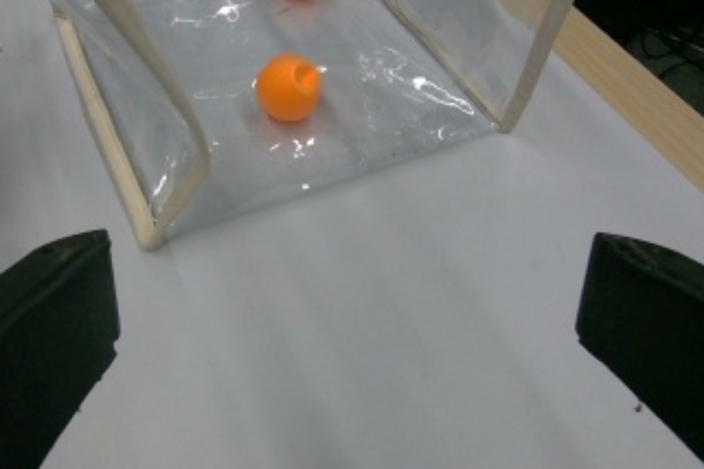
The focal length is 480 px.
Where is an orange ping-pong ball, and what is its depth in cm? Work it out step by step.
Position in the image: (288, 82)
Endpoints: (273, 117), (303, 58)
Apparent span = √((303 - 273)² + (117 - 58)²) = 66 px
Real span ≈ 4.0 cm
Depth = focal length · real span / apparent span = 480 · 4.0 / 66 = 29.1 cm
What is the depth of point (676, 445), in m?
0.22
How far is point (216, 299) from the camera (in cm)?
23.8
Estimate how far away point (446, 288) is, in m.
0.25
